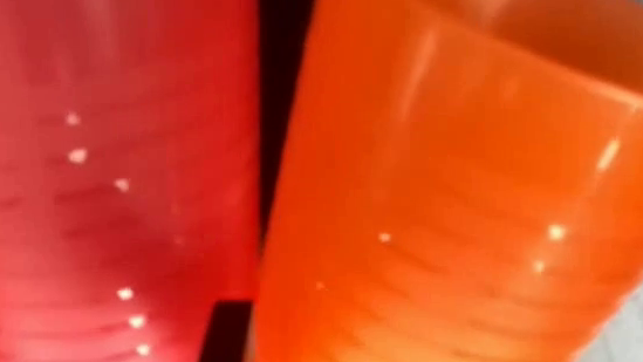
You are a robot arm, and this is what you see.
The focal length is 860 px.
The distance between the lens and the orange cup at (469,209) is 0.120 meters.
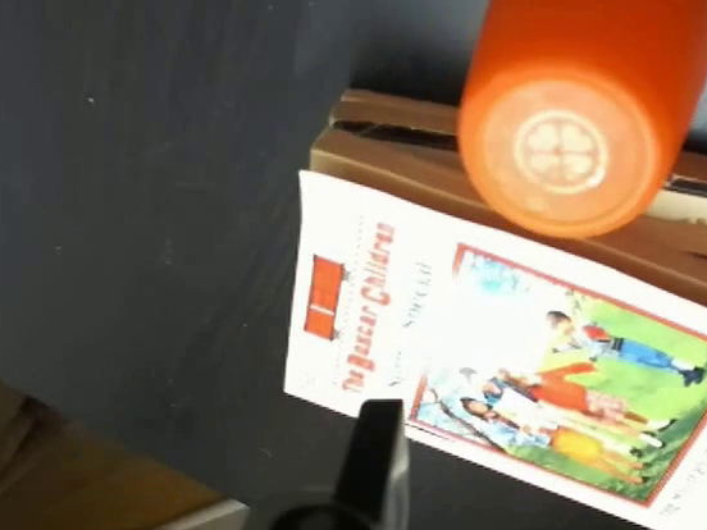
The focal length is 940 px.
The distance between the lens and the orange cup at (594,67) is 0.229 meters.
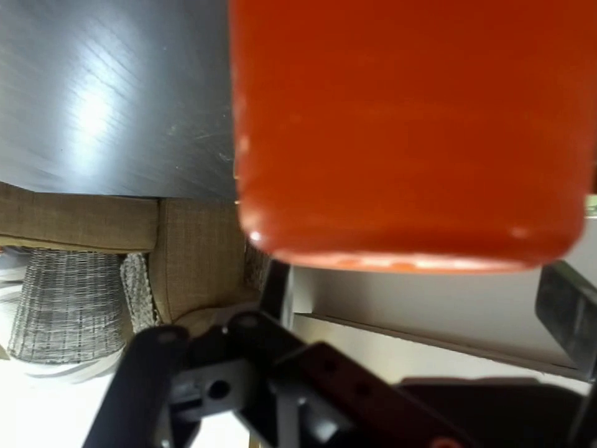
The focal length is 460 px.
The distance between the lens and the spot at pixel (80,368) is 1.181 meters.
